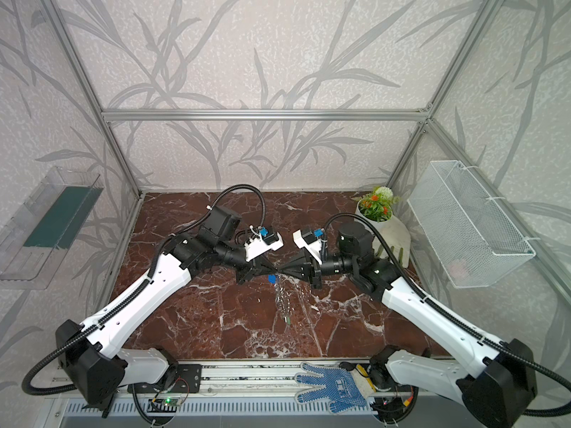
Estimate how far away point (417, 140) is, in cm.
103.7
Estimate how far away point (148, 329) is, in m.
0.847
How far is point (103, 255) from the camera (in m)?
1.019
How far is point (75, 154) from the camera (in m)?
0.867
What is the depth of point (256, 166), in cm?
118.7
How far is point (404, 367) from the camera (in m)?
0.594
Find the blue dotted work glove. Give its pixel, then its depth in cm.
(352, 390), 71.8 cm
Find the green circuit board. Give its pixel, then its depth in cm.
(170, 401), 71.7 cm
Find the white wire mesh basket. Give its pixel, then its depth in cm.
(476, 240), 64.6 cm
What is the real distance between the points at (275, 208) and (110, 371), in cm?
88.0
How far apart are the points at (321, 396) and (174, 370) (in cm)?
40.3
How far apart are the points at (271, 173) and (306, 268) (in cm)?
67.2
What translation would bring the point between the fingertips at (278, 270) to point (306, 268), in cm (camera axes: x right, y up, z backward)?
6.1, 1.3, 3.9
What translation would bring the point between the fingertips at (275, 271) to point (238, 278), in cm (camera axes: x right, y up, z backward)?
-9.1, -0.5, 5.7
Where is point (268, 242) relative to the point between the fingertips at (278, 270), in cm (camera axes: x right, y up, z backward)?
-3.0, 7.8, 8.1
